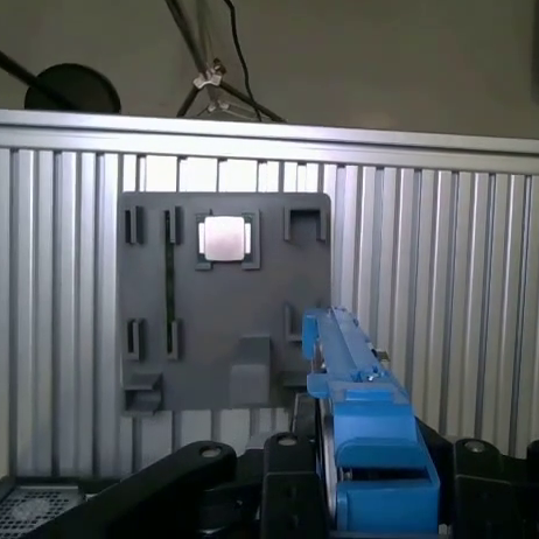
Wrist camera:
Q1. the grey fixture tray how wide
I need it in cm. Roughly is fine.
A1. About 20 centimetres.

